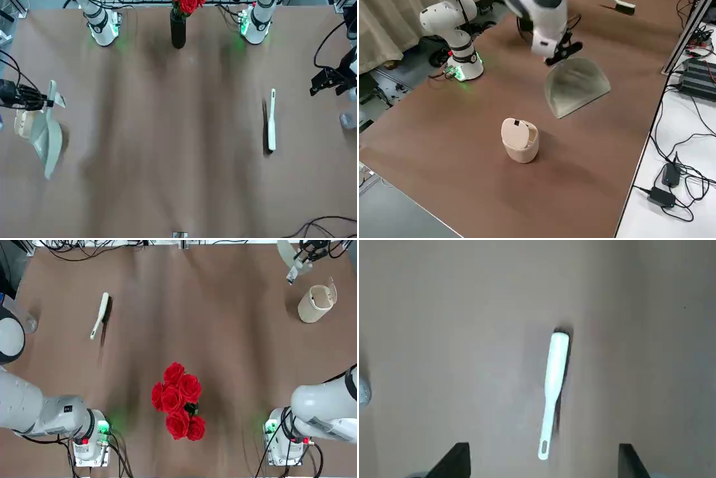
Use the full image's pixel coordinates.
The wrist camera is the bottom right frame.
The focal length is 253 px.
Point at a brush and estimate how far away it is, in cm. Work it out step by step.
Pixel: (553, 381)
Edges: (543, 459), (563, 326)
Span in pixels = √((563 - 543)² + (459 - 326)²) = 134 px
True span ≈ 30.0 cm
Depth = focal length × true span / span in pixels = 253 × 30.0 / 134 = 56.6 cm
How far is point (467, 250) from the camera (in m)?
0.57
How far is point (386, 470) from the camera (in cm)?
64.5
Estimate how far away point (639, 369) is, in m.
0.60
